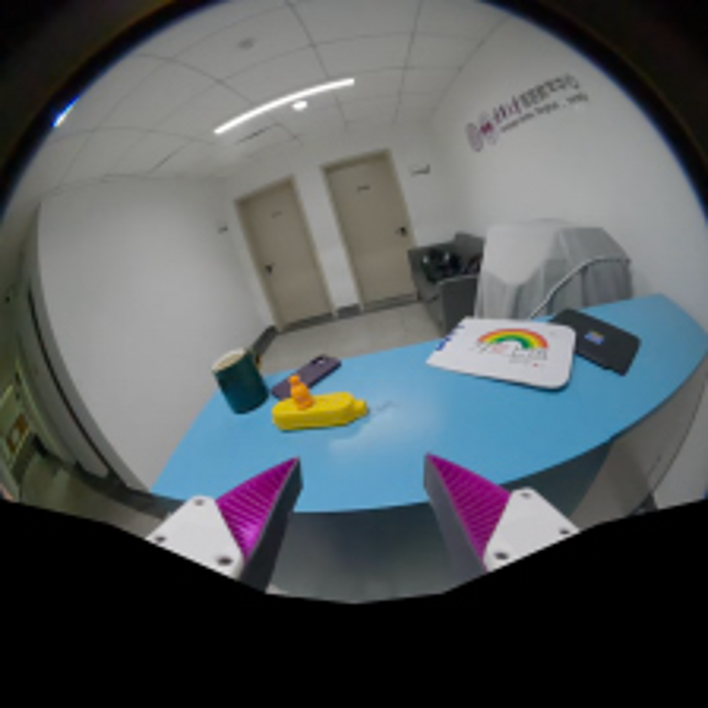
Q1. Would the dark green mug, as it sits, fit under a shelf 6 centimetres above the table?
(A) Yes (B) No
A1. B

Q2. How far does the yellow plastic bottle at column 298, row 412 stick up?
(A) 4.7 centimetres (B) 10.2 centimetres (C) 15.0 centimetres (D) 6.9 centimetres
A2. D

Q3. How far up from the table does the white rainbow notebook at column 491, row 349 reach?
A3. 2.3 centimetres

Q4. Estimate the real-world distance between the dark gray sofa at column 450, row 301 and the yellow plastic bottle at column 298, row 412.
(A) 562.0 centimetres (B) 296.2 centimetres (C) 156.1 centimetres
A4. C

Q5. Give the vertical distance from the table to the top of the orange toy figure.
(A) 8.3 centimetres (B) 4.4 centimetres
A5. A

